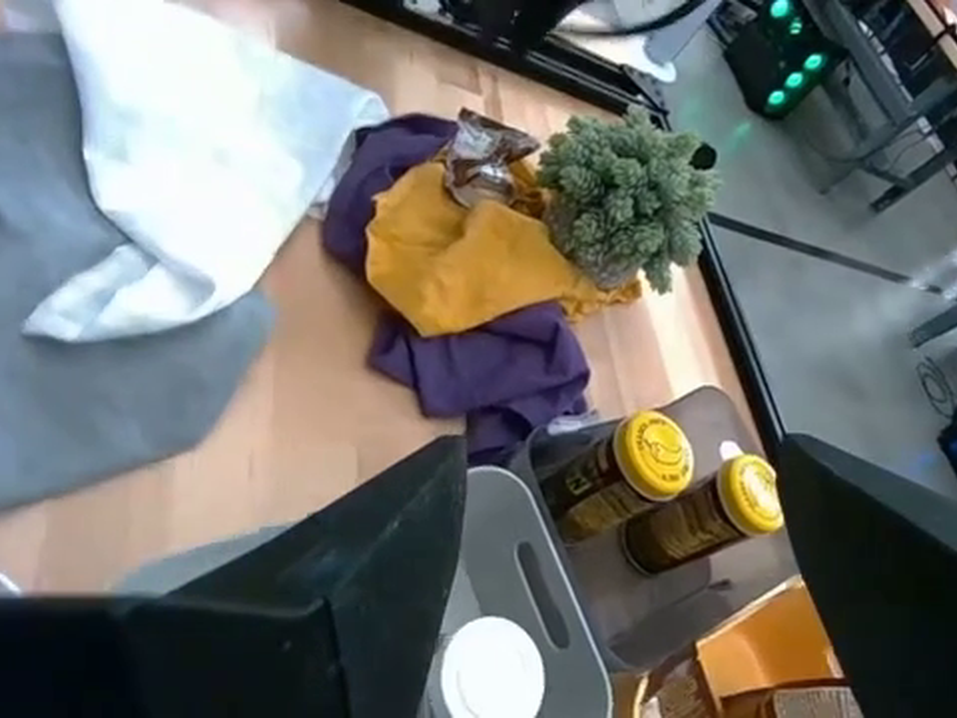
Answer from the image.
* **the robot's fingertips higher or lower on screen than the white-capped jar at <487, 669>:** higher
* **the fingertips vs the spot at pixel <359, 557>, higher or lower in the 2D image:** higher
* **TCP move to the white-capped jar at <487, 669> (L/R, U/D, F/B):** left 4 cm, down 15 cm and forward 10 cm
